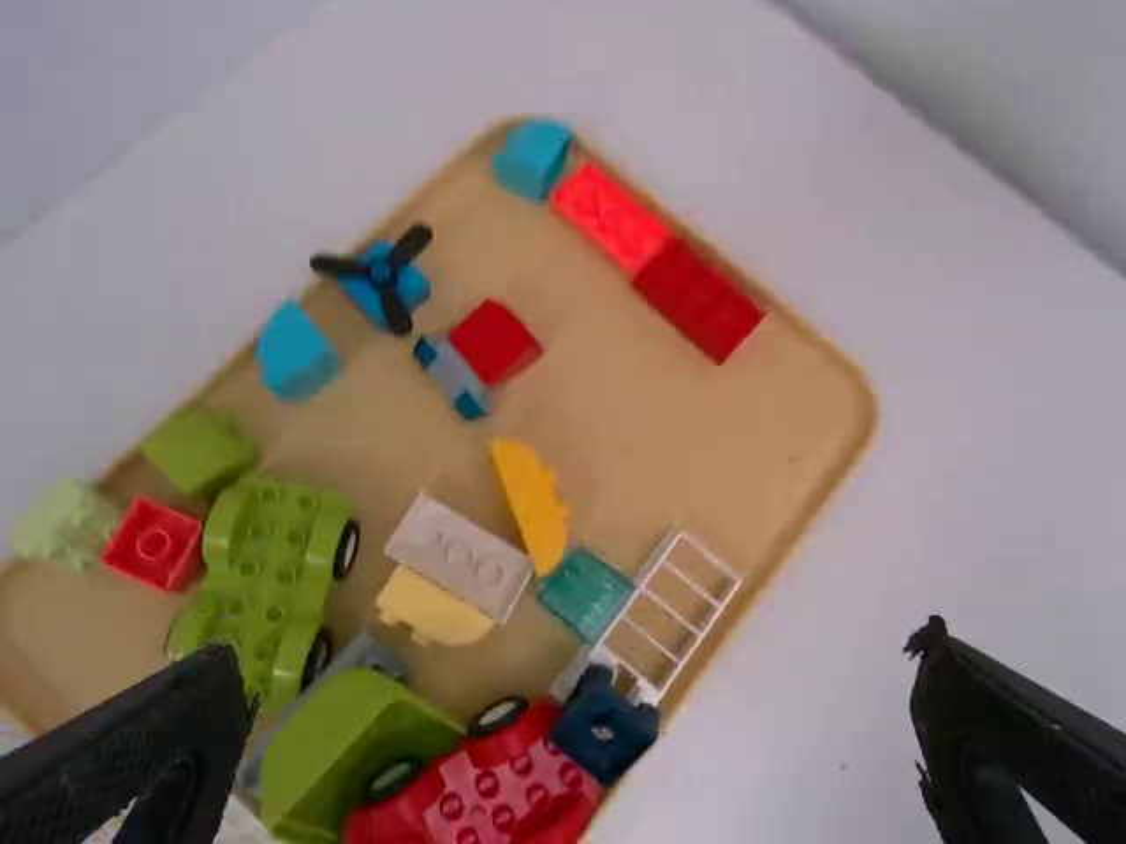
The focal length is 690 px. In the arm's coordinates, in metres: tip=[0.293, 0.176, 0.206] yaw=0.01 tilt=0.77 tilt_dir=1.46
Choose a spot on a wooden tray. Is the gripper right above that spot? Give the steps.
Wooden tray: pixel (739, 440)
Where the gripper would land: (522, 657)
Error right in the image ≈ 0.110 m
Error up in the image ≈ 0.107 m
Image right, in the arm's axes = (cos(yaw), sin(yaw)) = (cos(0.01), sin(0.01)) = (1.000, 0.010)
Image up, in the arm's axes = (-sin(yaw), cos(yaw)) = (-0.010, 1.000)
Move = error right · image right + error up · image up = 0.110 · (1.000, 0.010) + 0.107 · (-0.010, 1.000) = (0.109, 0.108) m
New position = tip + move = (0.293, 0.176) + (0.109, 0.108) = (0.402, 0.284) m
Length of the move = √(0.109² + 0.108²) = 0.153 m
Lined up (within 0.02 m)? 0.153 ≥ 0.02, so no
